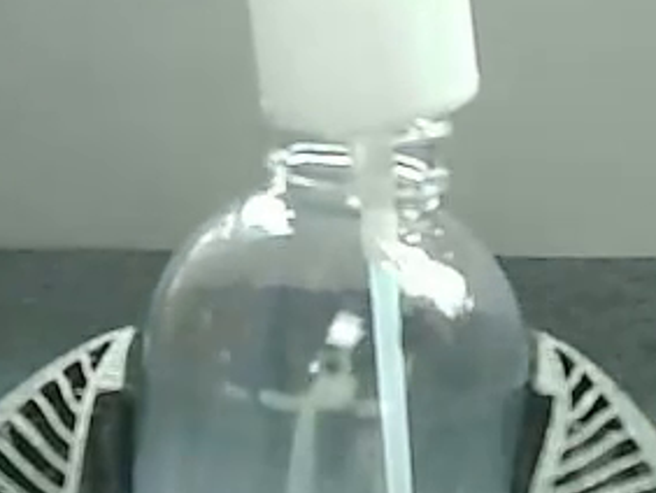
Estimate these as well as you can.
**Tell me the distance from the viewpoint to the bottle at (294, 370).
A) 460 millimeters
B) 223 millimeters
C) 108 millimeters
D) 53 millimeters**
C

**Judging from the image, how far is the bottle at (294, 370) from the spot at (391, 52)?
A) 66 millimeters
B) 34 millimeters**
B

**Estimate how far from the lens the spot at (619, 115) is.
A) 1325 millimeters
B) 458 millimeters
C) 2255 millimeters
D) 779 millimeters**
B

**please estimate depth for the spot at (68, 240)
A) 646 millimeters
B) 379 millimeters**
A

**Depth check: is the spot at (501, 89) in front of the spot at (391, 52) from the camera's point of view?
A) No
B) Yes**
A

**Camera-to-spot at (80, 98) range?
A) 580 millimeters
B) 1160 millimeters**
A

